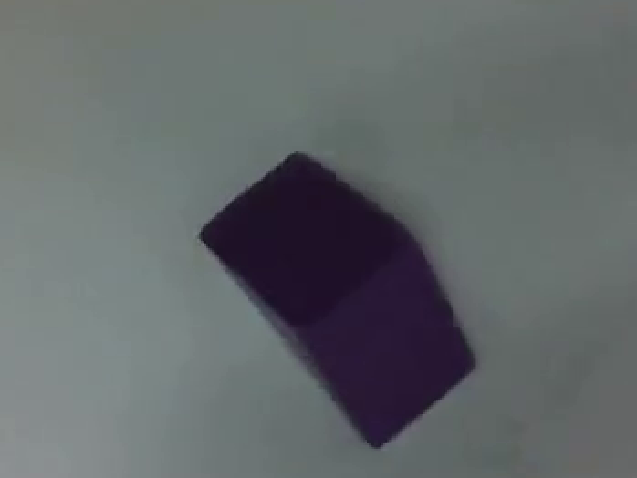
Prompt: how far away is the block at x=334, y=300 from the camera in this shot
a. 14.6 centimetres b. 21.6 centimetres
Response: b

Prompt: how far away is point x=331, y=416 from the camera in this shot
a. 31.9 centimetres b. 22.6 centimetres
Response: b

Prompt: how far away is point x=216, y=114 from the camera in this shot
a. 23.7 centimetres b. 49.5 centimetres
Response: a

